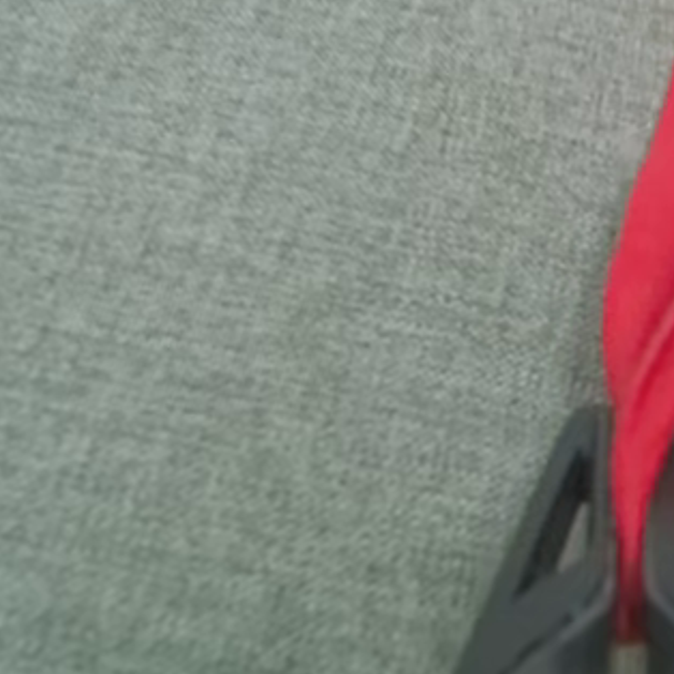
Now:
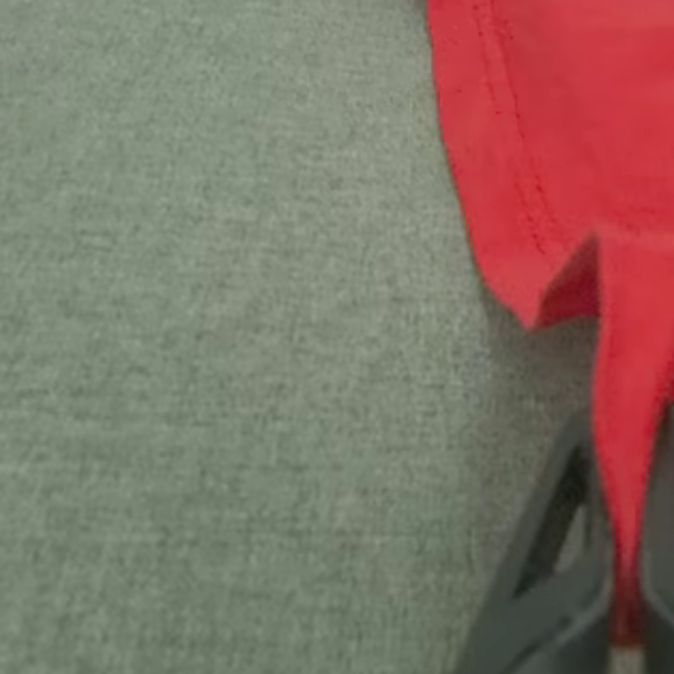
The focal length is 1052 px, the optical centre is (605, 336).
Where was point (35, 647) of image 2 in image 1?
out of view
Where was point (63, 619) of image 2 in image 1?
out of view
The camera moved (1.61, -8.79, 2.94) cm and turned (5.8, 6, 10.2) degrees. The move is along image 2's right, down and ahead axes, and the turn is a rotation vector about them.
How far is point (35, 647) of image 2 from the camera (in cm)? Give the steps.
Same point in image 1: out of view, so can't triangulate
Estimated depth ≈ 13.5 cm
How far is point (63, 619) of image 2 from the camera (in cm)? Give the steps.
Same point in image 1: out of view, so can't triangulate
Estimated depth ≈ 13.8 cm
